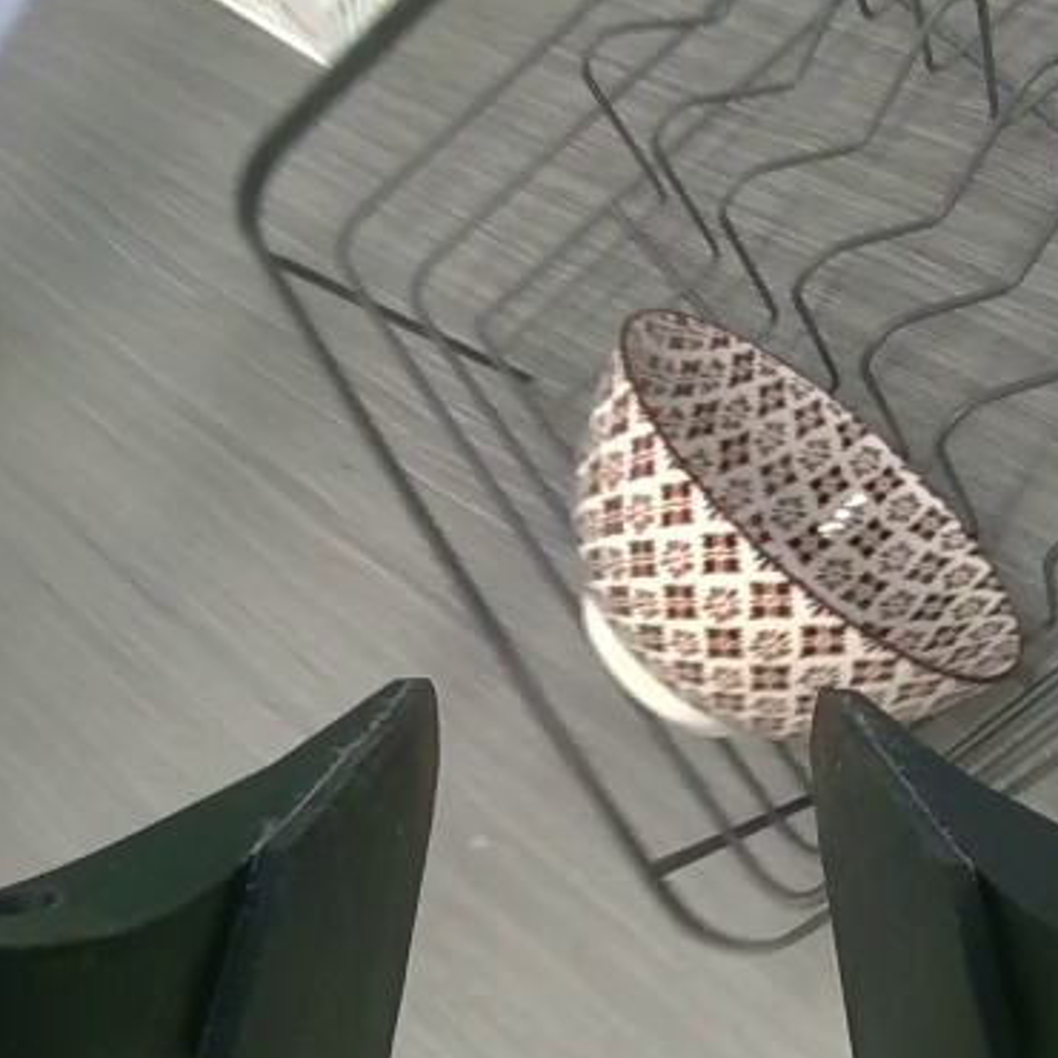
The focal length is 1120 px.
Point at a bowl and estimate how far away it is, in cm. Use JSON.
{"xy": [770, 561], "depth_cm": 20.2}
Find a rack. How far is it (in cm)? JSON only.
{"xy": [810, 195], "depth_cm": 36.1}
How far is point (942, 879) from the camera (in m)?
0.09
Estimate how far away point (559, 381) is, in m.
0.38
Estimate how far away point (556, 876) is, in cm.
34.2
